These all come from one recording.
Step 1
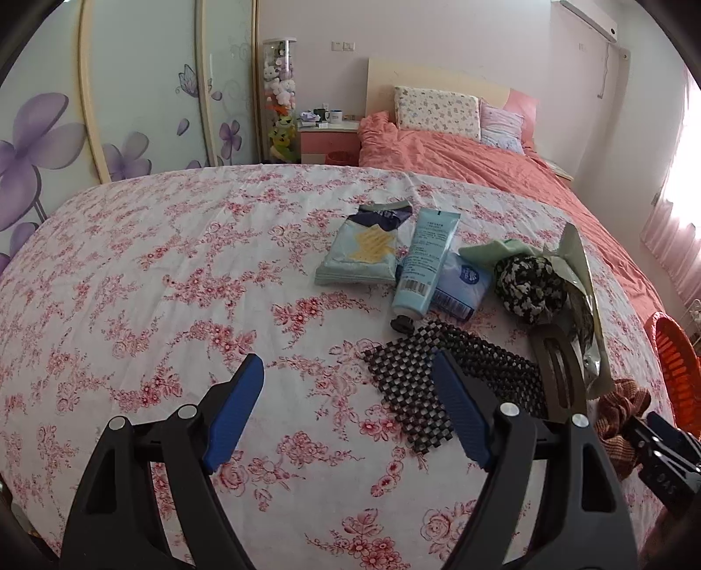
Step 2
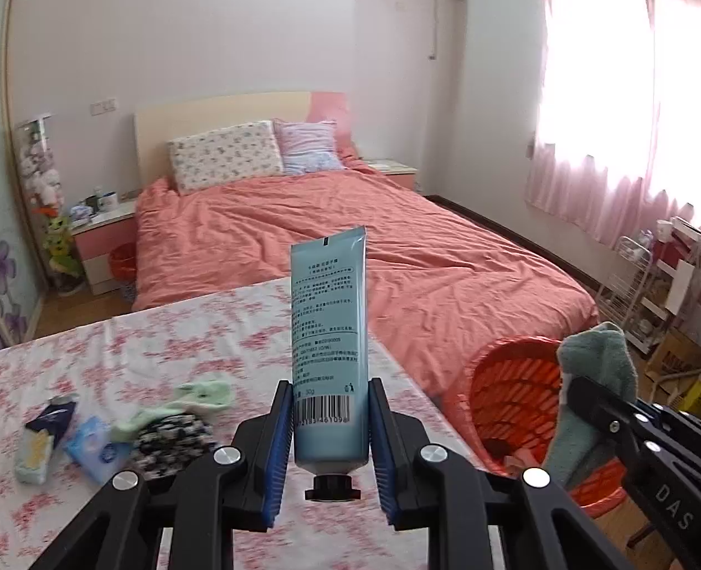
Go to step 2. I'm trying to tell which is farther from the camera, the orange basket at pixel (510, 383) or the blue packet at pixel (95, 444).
The orange basket.

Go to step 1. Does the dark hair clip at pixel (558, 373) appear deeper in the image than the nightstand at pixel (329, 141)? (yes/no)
No.

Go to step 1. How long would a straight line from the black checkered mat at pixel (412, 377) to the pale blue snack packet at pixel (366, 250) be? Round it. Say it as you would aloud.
Ten centimetres.

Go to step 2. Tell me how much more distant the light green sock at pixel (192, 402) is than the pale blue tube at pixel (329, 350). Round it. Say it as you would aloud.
Sixteen centimetres.

